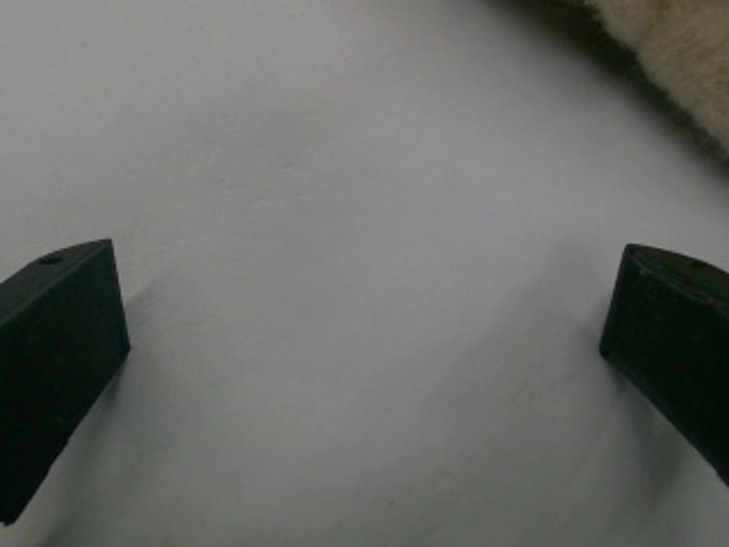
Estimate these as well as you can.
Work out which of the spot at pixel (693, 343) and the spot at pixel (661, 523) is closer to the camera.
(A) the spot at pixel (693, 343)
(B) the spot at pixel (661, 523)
A

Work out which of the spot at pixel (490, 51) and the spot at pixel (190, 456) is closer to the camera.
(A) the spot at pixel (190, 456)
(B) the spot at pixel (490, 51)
A

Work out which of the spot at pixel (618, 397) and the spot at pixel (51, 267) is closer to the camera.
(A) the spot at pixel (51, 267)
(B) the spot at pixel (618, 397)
A

